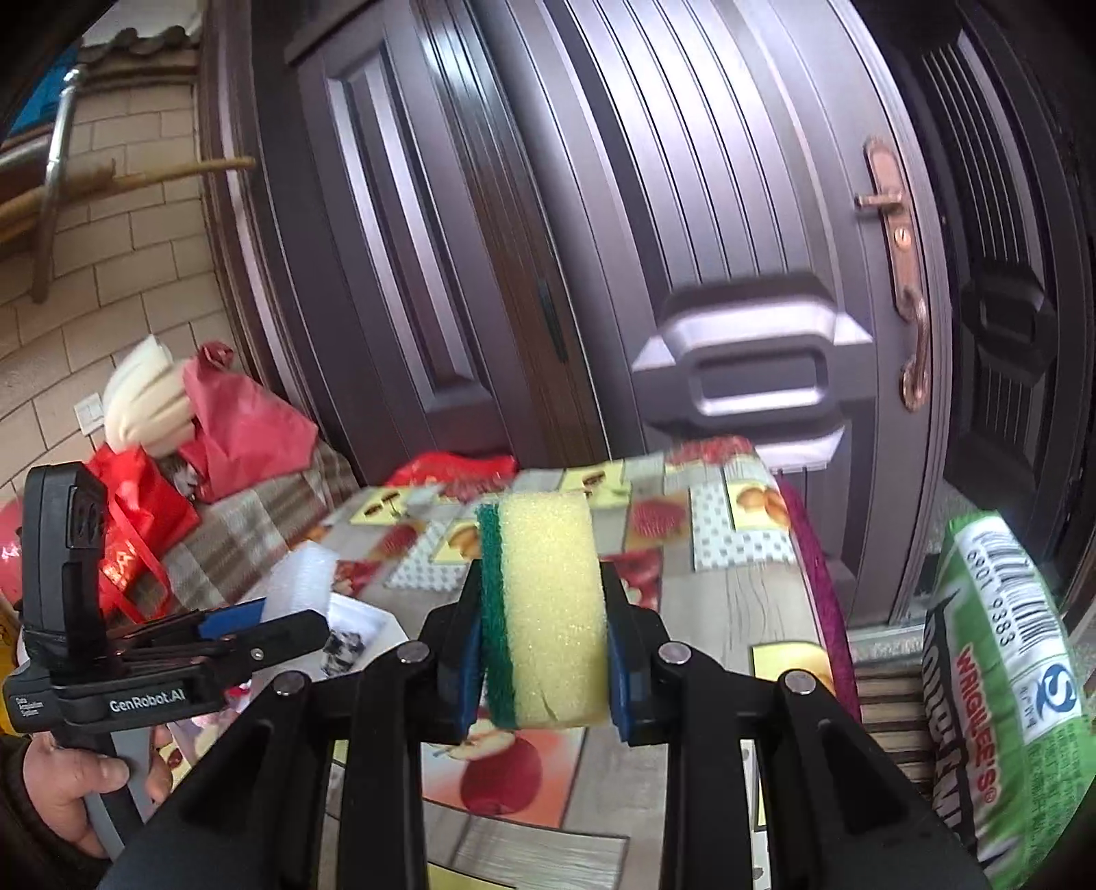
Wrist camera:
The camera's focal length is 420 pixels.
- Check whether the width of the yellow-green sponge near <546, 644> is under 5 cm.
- Yes
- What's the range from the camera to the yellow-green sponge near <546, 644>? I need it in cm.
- I'd say 7.9 cm.
